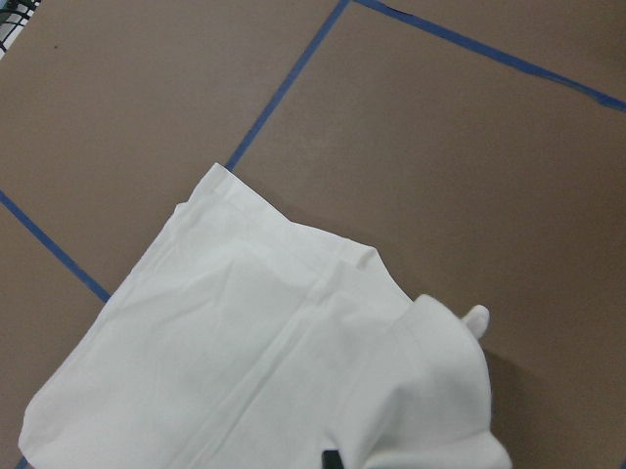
Depth reading at the surface at (155, 339)? 0.425 m
Range to the surface at (523, 130)? 0.371 m
How much further from the camera does the surface at (265, 278) appear to be than the surface at (499, 379)? 0.070 m
